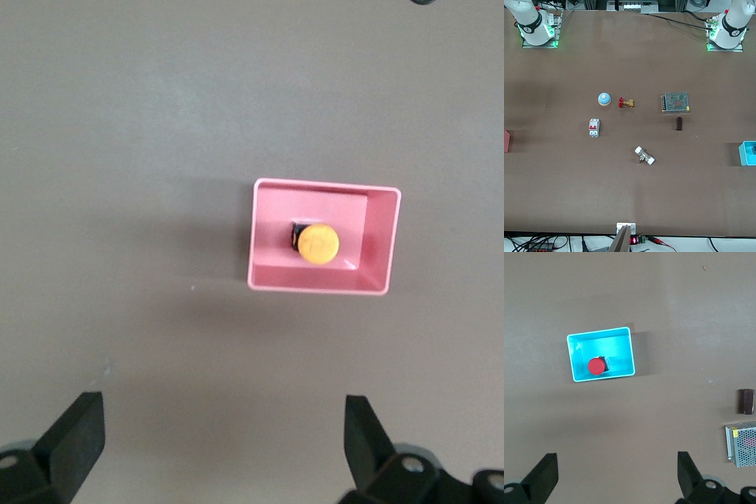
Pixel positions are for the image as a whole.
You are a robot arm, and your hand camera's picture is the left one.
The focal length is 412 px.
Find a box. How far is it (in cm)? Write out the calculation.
Pixel: (321, 285)
Edges: (252, 233), (394, 243)
Span in the image = sqrt((394 - 252)**2 + (243 - 233)**2) = 142 px
Real span ~ 15.4 cm
Depth = focal length * real span / span in the image = 412 * 15.4 / 142 = 44.7 cm
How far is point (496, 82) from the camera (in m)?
0.45
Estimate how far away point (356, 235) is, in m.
0.48
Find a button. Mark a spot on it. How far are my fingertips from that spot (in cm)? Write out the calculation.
Where the fingertips would meet: at (227, 406), depth ~ 16.4 cm
Button: at (317, 244), depth ~ 39.0 cm
Forward = object depth - fingertip depth = 39.0 - 16.4 = 22.6 cm
Right of the fingertips ~ 7.0 cm
Down from the fingertips ~ -7.1 cm
Total distance = sqrt(forward**2 + right**2 + down**2) = sqrt(22.6**2 + 7.0**2 + (-7.1)**2) = 24.7 cm
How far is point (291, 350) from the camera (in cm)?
50.2
